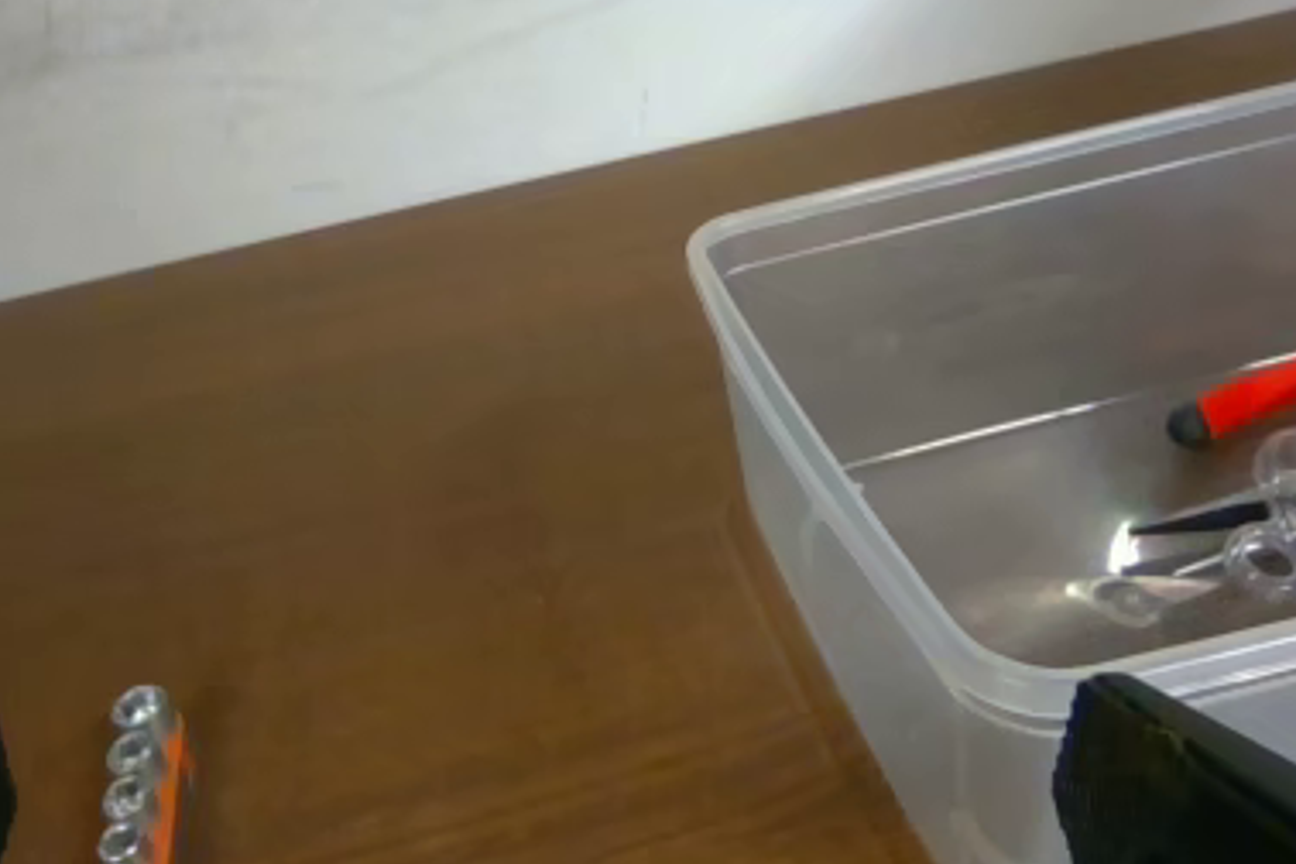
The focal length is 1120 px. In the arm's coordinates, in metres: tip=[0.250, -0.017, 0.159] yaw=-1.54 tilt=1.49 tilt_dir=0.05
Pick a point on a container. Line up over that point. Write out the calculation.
Container: at (975, 310)
Going straight down, the gripper lands: below the picture
Offset right in the picture ≈ 0.118 m
Offset up in the picture ≈ 0.241 m
Picture right, in the arm's axes = (cos(yaw), sin(yaw)) = (cos(-1.54), sin(-1.54)) = (0.031, -1.000)
Picture up, in the arm's axes = (-sin(yaw), cos(yaw)) = (1.000, 0.031)
Move = offset right · picture right + offset up · picture up = 0.118 · (0.031, -1.000) + 0.241 · (1.000, 0.031) = (0.245, -0.111) m
Goal = tip + move = (0.250, -0.017) + (0.245, -0.111) = (0.495, -0.128) m
Distance to move = √(0.245² + (-0.111)²) = 0.269 m
Lined up before the move (within 0.02 m)? 0.269 ≥ 0.02, so no
